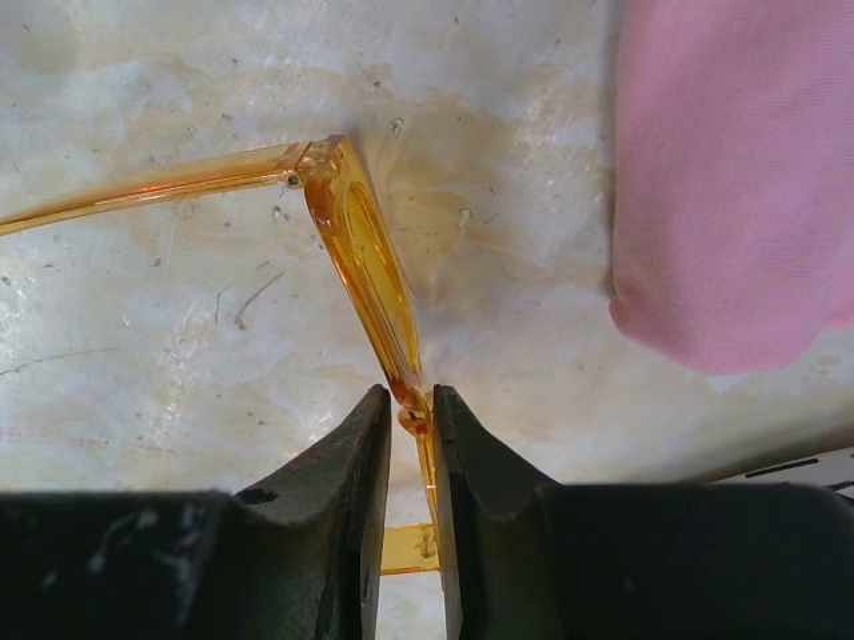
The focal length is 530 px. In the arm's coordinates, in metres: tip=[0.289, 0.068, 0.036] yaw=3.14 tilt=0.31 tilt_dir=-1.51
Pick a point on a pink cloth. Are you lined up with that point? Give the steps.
Pink cloth: pixel (734, 223)
Where the gripper would land: (413, 395)
Error right in the image ≈ 0.070 m
Error up in the image ≈ 0.055 m
Image right, in the arm's axes = (cos(yaw), sin(yaw)) = (cos(3.14), sin(3.14)) = (-1.000, 0.002)
Image up, in the arm's axes = (-sin(yaw), cos(yaw)) = (-0.002, -1.000)
Move = error right × image right + error up × image up = 0.070 × (-1.000, 0.002) + 0.055 × (-0.002, -1.000) = (-0.070, -0.055) m
Goal = tip + move = (0.289, 0.068) + (-0.070, -0.055) = (0.219, 0.013) m
Length of the move = √((-0.070)² + (-0.055)²) = 0.089 m
Lined up (within 0.02 m)? 0.089 ≥ 0.02, so no
